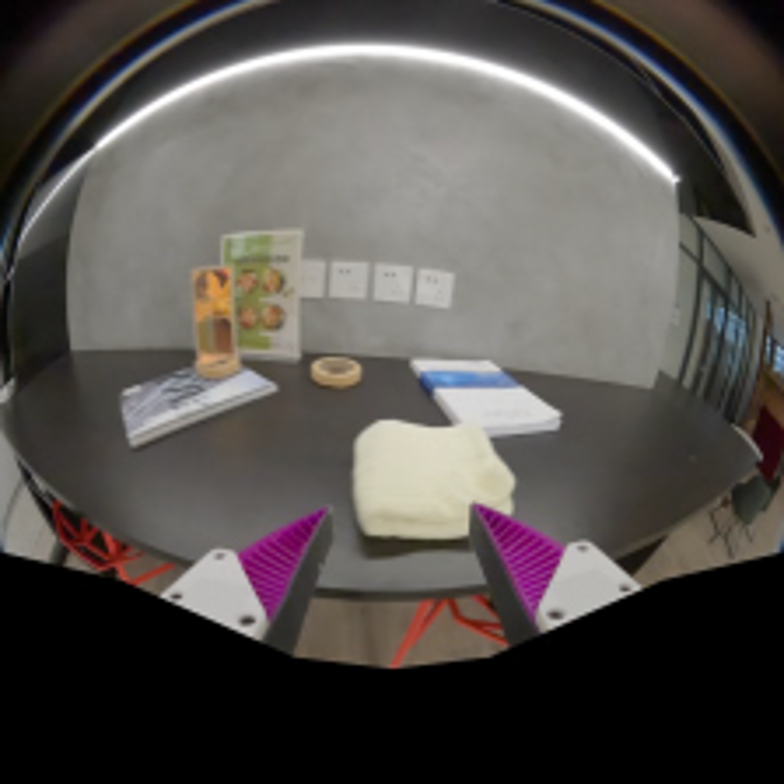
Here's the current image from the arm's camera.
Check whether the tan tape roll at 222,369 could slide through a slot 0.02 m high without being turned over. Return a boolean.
False
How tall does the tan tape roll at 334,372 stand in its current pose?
It's 0.028 m tall.
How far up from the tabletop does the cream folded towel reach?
It stands 0.043 m high.
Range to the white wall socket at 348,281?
It's 0.687 m away.
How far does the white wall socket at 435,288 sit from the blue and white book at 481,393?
Close to 0.287 m.
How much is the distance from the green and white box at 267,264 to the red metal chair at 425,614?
I'd say 0.948 m.
